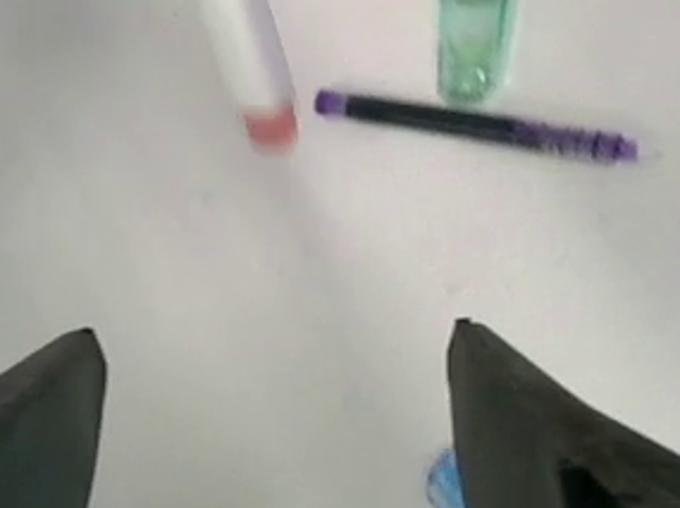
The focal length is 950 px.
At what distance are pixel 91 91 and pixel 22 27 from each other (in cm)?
5.8

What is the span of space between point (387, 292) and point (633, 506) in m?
0.246

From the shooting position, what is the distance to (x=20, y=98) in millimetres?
415

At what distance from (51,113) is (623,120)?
0.240m

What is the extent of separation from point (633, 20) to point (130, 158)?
199 millimetres

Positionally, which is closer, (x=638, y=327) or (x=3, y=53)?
(x=638, y=327)

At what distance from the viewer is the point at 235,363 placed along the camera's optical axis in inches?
13.56

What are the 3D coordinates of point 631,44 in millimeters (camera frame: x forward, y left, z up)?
(305, -94, 68)

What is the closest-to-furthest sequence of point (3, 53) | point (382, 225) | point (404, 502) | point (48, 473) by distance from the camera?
point (48, 473), point (404, 502), point (382, 225), point (3, 53)

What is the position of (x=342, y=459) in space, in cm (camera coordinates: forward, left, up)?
(32.0, -0.1, -6.9)

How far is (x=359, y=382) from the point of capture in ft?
1.058

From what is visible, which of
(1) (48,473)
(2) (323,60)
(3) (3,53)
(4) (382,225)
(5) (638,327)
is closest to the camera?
(1) (48,473)

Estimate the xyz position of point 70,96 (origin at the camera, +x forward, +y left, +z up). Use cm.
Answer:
(40.2, 11.7, 6.8)

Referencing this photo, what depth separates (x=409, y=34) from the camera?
1.111 ft

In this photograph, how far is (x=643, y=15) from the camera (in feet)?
1.000

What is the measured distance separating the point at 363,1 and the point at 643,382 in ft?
0.552

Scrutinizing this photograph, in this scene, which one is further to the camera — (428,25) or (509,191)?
(428,25)

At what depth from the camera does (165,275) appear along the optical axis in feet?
1.196

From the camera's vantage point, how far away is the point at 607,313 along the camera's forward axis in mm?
293

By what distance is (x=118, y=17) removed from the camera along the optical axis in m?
0.399

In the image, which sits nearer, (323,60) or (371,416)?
(371,416)

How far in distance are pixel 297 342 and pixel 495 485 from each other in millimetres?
220

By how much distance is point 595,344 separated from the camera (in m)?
0.293
